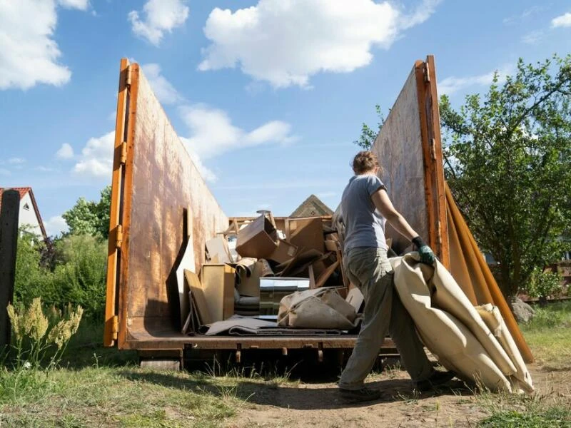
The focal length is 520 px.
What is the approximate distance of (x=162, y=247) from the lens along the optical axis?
17.0 ft

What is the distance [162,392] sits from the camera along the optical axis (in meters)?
3.48

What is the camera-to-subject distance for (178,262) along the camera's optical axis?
584 cm

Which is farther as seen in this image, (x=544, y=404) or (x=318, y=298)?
(x=318, y=298)

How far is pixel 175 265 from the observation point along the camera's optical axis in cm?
572

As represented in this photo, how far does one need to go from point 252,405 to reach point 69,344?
3.95 meters

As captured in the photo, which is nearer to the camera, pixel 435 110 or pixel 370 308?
pixel 370 308

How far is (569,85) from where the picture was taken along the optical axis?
34.1 feet

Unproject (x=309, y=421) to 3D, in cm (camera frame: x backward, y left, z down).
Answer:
(-310, -14, 124)

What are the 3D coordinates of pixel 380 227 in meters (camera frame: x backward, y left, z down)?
(-3.87, -0.71, 0.10)

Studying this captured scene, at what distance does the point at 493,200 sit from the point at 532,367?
5146mm

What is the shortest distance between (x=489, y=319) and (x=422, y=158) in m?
1.71

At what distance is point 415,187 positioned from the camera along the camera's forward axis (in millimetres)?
5020

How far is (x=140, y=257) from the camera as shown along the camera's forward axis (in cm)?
450

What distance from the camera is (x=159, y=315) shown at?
16.3 feet

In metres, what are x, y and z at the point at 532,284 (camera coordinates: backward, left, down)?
(-9.90, -4.71, 1.36)

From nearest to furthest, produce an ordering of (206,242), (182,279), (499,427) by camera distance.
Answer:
(499,427) < (182,279) < (206,242)

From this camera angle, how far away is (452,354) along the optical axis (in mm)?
3480

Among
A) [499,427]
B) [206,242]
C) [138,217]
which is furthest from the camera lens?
[206,242]

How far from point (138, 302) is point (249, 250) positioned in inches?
127

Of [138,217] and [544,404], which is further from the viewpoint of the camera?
[138,217]

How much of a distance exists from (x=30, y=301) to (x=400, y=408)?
989 cm

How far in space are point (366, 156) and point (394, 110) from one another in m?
2.34
